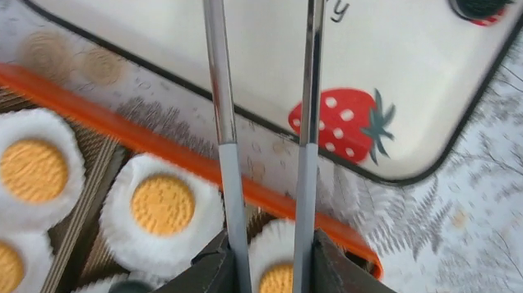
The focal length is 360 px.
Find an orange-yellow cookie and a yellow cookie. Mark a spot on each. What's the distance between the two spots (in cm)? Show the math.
Orange-yellow cookie: at (164, 203), depth ≈ 27.5 cm
Yellow cookie: at (33, 166), depth ≈ 26.5 cm
Offset in the image plane ≈ 10.0 cm
Depth offset = 27.5 − 26.5 = 1.0 cm
Distance = √(offset in the image plane² + depth offset²) = √(10.0² + 1.0²) = 10.0 cm
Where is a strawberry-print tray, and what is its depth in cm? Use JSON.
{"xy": [413, 58], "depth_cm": 27.6}
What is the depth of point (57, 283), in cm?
27.7
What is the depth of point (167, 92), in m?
0.273
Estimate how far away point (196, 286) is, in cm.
8.4
